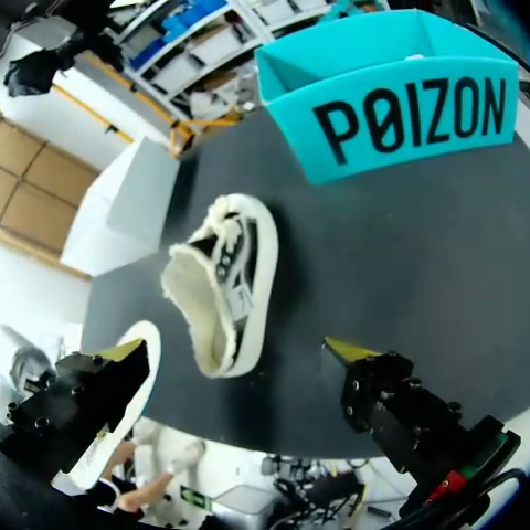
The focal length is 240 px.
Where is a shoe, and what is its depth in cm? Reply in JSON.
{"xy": [219, 282], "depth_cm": 24.4}
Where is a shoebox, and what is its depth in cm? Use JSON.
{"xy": [401, 110], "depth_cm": 17.8}
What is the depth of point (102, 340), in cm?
53.3
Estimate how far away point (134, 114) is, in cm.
175.0
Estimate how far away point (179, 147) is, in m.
2.225
